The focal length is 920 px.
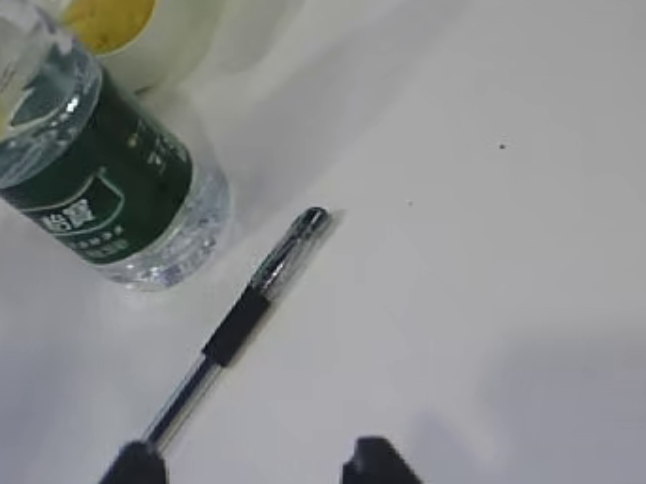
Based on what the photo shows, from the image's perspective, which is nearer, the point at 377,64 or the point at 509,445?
the point at 509,445

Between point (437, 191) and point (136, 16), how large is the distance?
0.213 meters

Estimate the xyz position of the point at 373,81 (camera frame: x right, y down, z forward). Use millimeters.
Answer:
(20, -64, 375)

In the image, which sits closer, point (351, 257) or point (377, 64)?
point (351, 257)

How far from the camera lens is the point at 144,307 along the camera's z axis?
37.4 cm

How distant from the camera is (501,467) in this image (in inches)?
10.27

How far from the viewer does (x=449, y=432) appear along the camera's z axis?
27.5 cm

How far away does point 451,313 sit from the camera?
0.297 m

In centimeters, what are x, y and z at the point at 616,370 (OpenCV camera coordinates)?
(8.0, 3.5, 25.9)

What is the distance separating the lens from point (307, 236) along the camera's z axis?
0.340 meters

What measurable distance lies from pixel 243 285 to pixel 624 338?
0.144 meters

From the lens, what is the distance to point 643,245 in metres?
0.276

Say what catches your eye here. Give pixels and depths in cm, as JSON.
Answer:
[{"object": "bottle", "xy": [48, 121], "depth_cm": 30.1}]

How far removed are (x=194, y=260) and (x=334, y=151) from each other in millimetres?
70

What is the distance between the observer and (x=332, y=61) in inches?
15.55

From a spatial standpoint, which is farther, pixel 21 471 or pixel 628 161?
pixel 21 471

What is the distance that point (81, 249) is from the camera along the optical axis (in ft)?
1.137

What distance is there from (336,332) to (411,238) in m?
0.042
